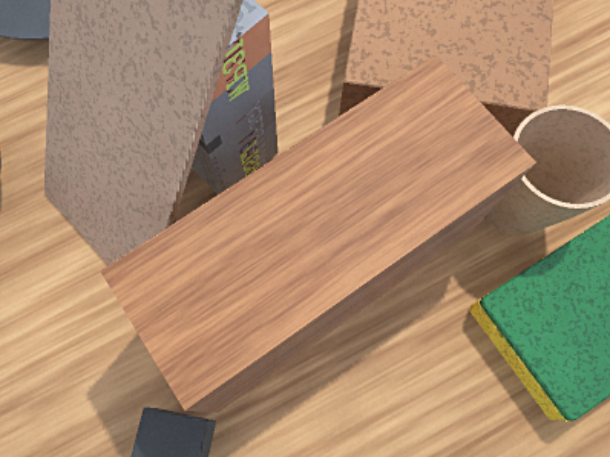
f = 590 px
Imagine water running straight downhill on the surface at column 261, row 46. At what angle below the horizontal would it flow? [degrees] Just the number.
90
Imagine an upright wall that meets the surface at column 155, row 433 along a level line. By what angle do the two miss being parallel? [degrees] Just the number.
90
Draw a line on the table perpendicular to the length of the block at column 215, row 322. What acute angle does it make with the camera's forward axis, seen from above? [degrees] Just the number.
36
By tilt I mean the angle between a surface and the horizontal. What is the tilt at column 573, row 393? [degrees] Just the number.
0
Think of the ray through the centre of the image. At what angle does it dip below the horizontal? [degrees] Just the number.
72
